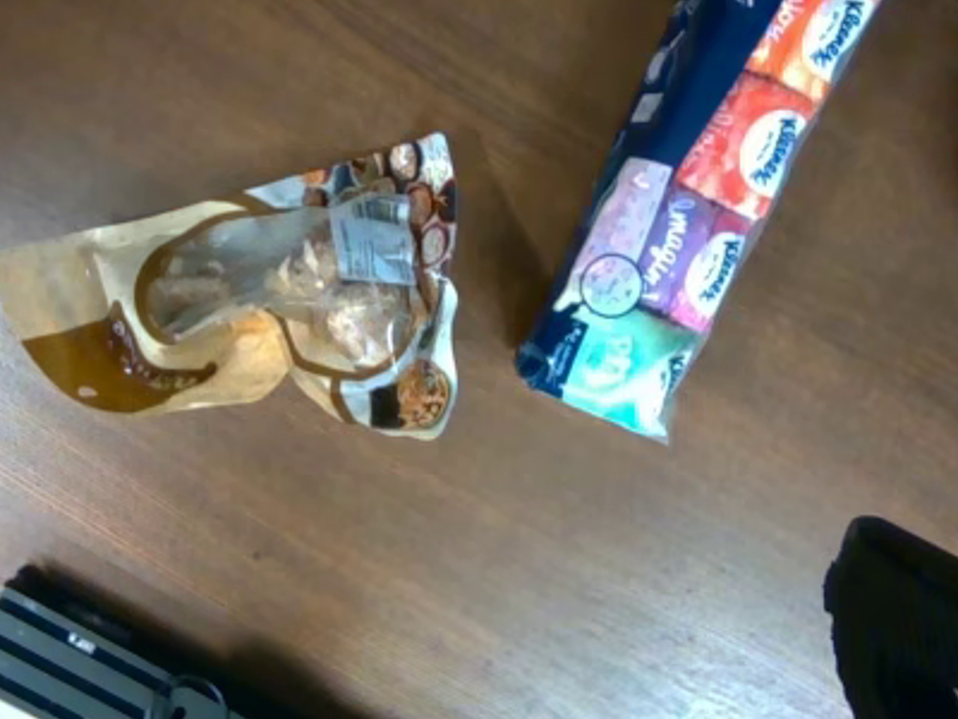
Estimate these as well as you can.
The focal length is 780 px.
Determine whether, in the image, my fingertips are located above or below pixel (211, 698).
above
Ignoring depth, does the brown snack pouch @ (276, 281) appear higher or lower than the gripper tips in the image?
higher
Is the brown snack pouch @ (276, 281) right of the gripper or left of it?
left
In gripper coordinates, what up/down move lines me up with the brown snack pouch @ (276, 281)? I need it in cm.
7.9 down
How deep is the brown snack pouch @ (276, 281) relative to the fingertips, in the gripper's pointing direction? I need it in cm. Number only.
25.2
